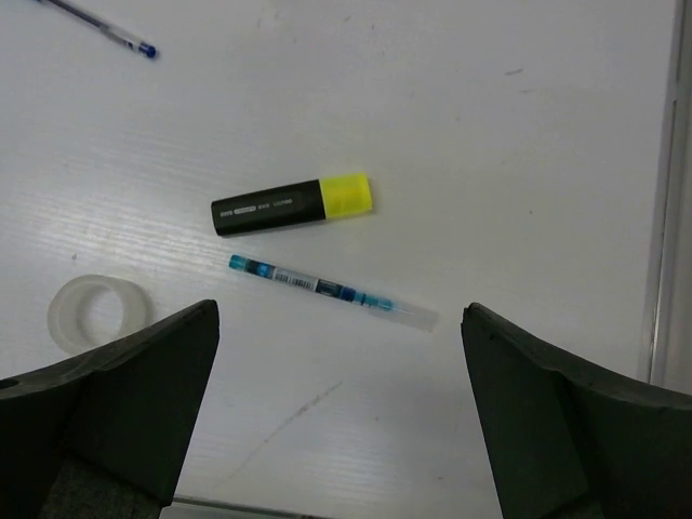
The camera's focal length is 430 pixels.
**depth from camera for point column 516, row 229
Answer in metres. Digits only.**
0.305

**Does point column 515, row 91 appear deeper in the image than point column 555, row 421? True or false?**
true

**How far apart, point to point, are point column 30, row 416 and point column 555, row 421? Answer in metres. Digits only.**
0.089

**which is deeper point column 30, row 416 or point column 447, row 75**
point column 447, row 75

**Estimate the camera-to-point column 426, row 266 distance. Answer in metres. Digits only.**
0.297

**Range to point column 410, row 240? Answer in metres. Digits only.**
0.298

